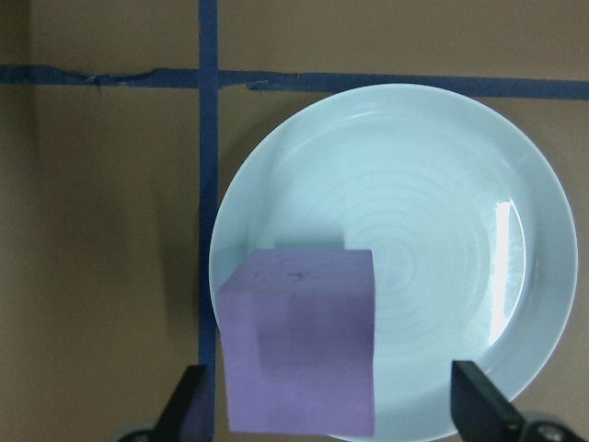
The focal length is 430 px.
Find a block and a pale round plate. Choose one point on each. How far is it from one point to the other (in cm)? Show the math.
Block: pixel (295, 308), depth ~ 16.8 cm
Pale round plate: pixel (414, 174), depth ~ 23.1 cm
Gap across the image ~ 8.8 cm
Depth gap = 23.1 - 16.8 = 6.3 cm
Distance = sqrt(gap across the image**2 + depth gap**2) = sqrt(8.8**2 + 6.3**2) = 10.8 cm
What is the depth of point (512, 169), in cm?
22.5
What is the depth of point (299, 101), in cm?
23.5
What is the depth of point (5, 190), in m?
0.246
